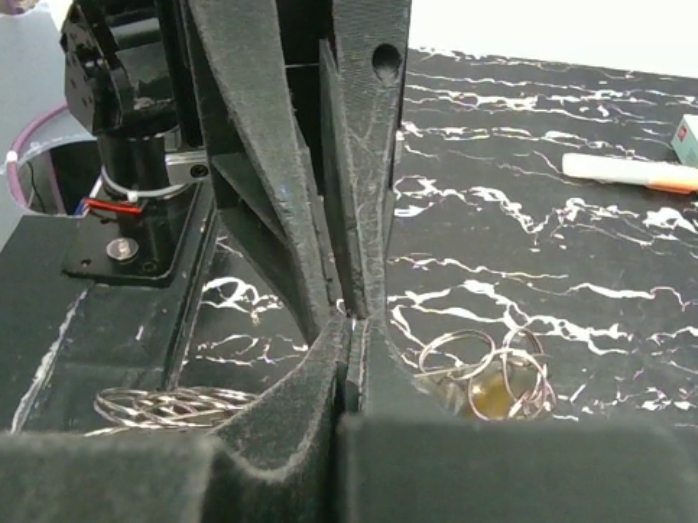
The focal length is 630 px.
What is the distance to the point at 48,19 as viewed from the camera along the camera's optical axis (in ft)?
2.155

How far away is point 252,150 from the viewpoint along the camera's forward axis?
154mm

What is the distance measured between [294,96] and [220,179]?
1.69 inches

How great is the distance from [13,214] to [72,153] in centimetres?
9.0

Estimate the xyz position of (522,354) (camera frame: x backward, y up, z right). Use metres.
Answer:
(-0.388, -0.059, 0.109)

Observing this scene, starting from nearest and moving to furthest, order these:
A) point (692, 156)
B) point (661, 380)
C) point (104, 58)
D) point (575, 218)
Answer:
point (104, 58), point (661, 380), point (575, 218), point (692, 156)

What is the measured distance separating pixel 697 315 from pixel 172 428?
355 millimetres

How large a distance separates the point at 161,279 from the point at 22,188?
0.479ft

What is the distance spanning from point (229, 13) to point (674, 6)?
0.678 m

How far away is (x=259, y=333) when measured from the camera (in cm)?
39.2

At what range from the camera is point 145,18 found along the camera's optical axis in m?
0.368

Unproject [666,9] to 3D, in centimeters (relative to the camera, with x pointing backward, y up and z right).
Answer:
(-66.1, 27.7, 34.9)

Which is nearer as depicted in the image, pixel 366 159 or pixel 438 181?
pixel 366 159

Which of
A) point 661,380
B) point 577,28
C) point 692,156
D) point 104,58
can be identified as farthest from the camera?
point 577,28

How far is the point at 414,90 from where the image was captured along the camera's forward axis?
0.611 metres

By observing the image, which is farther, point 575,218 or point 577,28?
point 577,28

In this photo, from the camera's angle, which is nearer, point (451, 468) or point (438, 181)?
point (451, 468)

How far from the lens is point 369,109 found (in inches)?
6.17

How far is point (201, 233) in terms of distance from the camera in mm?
451

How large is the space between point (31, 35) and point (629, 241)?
0.592 metres

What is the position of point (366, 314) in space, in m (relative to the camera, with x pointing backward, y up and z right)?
(-0.155, -0.013, 0.005)

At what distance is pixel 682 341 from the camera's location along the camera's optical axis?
41.0cm

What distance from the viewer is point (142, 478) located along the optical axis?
0.110ft
